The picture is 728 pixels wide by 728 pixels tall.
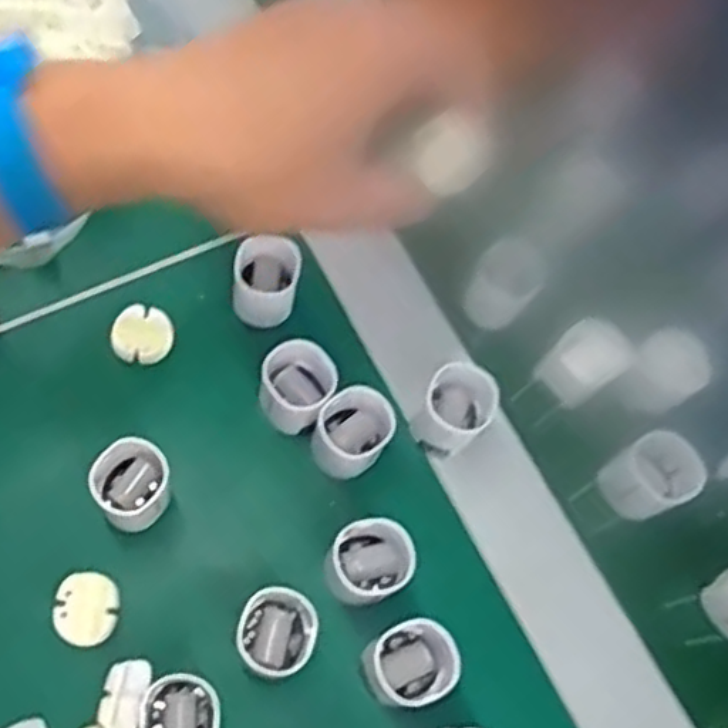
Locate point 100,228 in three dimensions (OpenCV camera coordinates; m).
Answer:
(-0.126, -0.065, 0.417)

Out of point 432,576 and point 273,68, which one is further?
point 432,576

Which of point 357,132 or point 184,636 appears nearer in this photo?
point 357,132

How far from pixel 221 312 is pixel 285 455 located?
0.243 ft

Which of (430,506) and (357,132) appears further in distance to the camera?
(430,506)

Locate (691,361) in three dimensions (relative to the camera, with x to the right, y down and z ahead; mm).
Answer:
(146, -2, 435)

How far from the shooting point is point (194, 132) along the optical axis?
0.276 metres

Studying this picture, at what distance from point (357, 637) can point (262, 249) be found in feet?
0.564

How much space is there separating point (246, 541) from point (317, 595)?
0.120 ft

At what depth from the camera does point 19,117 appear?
27.0 centimetres

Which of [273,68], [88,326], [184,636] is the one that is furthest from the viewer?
[88,326]

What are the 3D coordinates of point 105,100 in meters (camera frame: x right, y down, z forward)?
(-0.082, -0.084, 0.274)

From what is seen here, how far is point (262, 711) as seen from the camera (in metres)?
0.360

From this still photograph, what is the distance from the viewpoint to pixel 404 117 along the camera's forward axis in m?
0.310

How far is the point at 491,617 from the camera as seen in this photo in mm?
382

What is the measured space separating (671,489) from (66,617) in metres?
0.256

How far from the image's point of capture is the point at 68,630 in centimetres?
35.2

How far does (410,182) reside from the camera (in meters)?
0.334

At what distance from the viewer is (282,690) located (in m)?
0.364

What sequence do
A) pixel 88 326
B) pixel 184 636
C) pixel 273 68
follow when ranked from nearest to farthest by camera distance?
pixel 273 68 < pixel 184 636 < pixel 88 326

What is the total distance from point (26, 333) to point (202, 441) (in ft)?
0.317

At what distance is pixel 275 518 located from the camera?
1.272ft

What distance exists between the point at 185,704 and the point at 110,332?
16.2 centimetres
